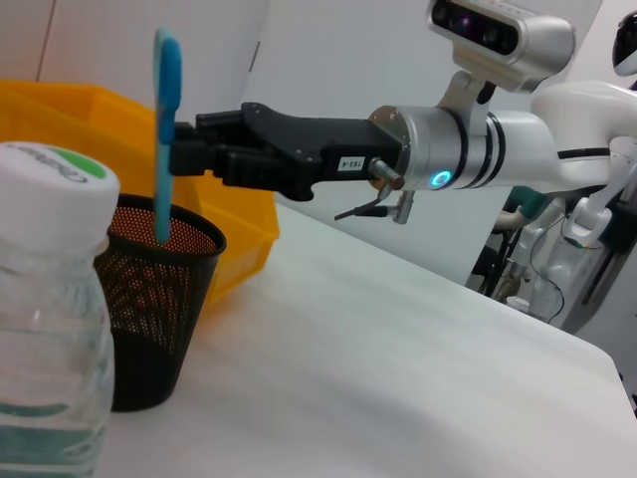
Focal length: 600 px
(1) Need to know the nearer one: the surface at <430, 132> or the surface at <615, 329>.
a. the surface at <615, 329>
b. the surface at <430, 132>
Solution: b
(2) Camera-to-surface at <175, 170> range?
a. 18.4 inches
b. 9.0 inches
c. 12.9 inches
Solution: c
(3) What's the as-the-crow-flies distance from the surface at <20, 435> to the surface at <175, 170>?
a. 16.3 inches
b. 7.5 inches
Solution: b
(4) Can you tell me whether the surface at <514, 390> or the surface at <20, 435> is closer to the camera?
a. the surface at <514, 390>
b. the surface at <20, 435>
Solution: b
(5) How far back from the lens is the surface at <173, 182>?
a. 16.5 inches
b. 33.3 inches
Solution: a
